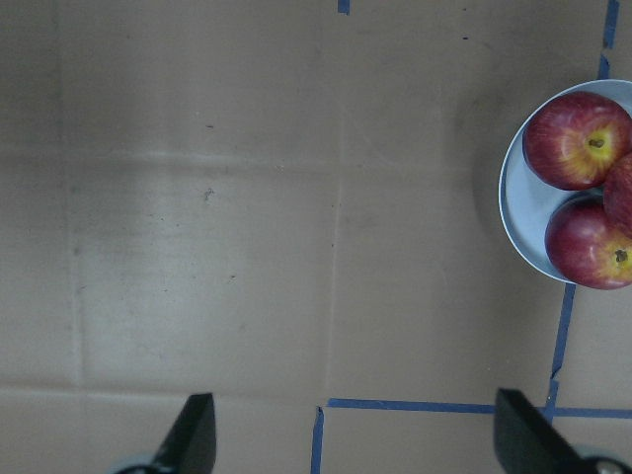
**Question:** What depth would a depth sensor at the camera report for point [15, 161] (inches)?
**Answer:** 16.2 inches.

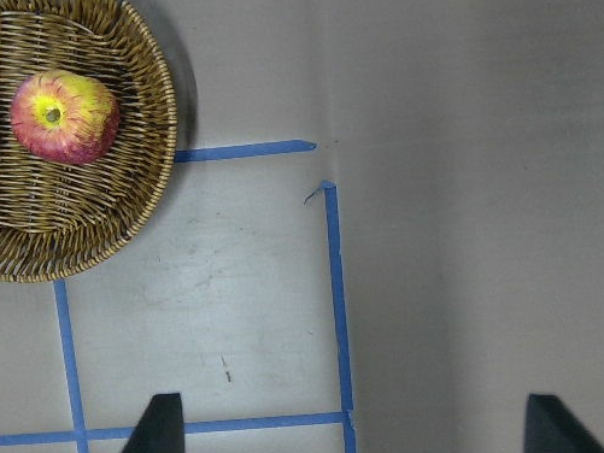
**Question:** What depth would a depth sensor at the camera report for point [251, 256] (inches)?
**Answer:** 18.5 inches.

